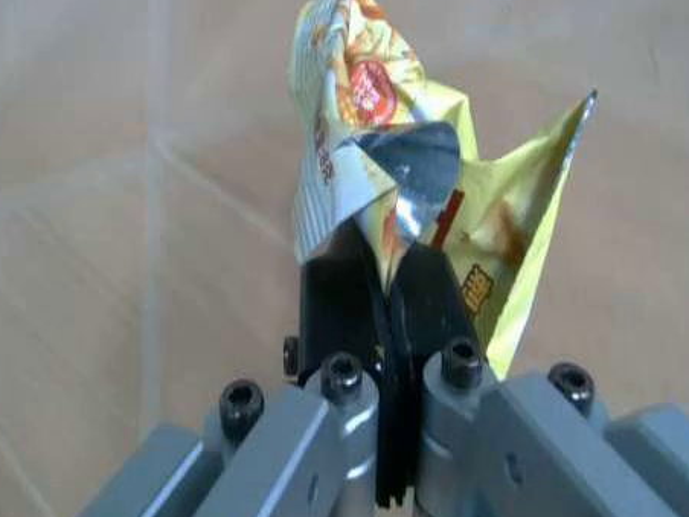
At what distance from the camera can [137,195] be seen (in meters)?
0.28

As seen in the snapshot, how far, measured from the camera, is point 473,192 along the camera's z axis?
14.1 centimetres

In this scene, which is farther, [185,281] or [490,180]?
[185,281]

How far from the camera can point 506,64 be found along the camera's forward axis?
286 mm

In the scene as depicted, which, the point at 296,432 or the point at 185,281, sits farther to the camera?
the point at 185,281

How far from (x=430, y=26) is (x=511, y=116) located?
70 mm

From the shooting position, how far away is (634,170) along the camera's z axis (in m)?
0.25

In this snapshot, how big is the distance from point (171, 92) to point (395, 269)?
24.7cm

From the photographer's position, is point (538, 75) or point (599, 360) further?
point (538, 75)

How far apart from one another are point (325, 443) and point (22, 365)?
24.4cm

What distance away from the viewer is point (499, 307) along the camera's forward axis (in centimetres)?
13.6

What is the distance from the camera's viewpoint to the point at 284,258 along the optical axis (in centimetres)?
25.9

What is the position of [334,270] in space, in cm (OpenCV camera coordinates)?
(-0.2, 0.2, 11.7)

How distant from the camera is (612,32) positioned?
285 millimetres

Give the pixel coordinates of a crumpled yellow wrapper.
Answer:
[418,209]

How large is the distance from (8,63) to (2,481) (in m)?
0.24

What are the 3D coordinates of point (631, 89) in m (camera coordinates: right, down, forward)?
(0.154, -0.068, 0.270)

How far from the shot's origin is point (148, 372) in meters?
0.24
